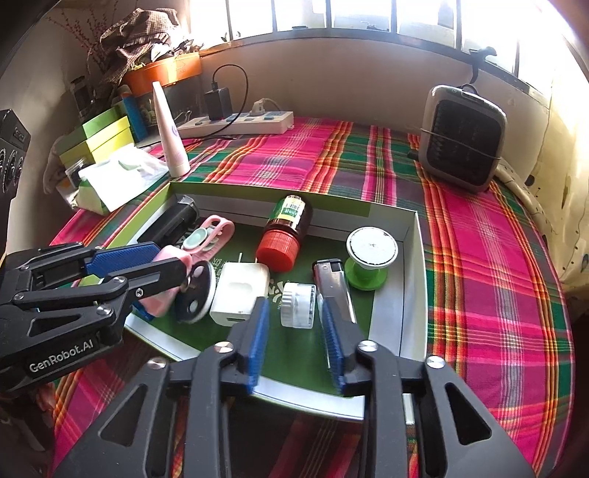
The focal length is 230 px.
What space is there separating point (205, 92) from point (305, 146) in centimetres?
46.8

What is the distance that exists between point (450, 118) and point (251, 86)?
0.485 m

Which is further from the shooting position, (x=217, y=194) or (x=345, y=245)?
(x=217, y=194)

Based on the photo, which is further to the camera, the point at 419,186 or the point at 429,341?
the point at 419,186

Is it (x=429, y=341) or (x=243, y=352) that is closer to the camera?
(x=243, y=352)

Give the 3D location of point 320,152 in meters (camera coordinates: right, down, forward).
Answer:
(0.040, -0.137, 0.307)

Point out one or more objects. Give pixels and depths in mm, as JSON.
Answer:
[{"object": "black disc", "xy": [197, 292], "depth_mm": 133}, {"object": "small grey space heater", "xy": [462, 138], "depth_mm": 199}, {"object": "white charger plug", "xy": [239, 291], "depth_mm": 135}, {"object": "red cap", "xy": [284, 235], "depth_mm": 153}, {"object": "plaid tablecloth", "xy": [287, 154], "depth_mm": 306}, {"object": "shallow green-rimmed box tray", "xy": [412, 287], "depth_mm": 133}]

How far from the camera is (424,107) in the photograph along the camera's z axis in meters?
0.341

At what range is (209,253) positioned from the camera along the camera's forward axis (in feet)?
0.580

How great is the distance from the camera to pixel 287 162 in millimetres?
285

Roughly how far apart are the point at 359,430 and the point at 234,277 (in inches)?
4.84

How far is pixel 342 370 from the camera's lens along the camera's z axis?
0.228ft

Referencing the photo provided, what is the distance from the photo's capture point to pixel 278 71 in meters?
0.425

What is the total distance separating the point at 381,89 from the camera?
14.19 inches

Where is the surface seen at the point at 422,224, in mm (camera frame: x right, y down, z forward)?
(129, -22, 199)

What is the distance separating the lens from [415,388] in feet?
0.200

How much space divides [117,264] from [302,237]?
13.4 cm

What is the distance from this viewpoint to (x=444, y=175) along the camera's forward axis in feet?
0.801
